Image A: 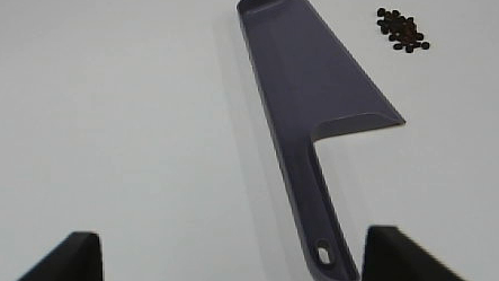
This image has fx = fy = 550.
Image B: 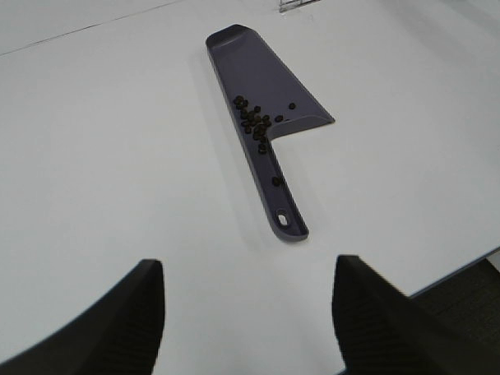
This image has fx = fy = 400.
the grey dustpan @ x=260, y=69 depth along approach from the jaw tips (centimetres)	44.1
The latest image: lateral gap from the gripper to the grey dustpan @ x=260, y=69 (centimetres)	right by 2.5
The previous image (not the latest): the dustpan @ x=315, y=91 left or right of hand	right
